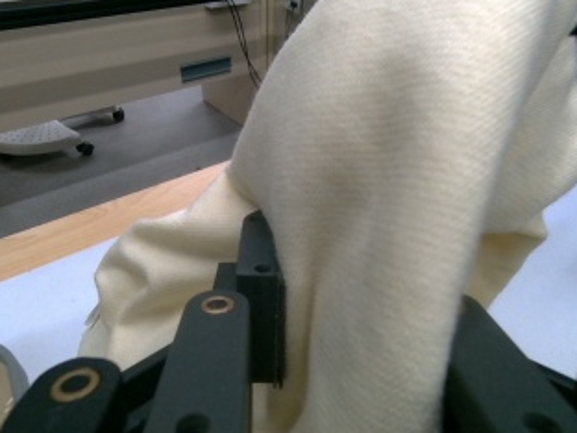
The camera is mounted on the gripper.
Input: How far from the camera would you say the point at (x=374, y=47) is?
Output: 7 centimeters, roughly.
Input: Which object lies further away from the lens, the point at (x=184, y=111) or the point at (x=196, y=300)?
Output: The point at (x=184, y=111) is farther.
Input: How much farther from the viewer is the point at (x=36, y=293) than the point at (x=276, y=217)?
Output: About 26 centimeters further away.
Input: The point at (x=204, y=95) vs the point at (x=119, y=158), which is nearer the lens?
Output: The point at (x=119, y=158) is closest.
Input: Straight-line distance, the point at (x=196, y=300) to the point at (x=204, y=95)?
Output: I get 221 centimeters.
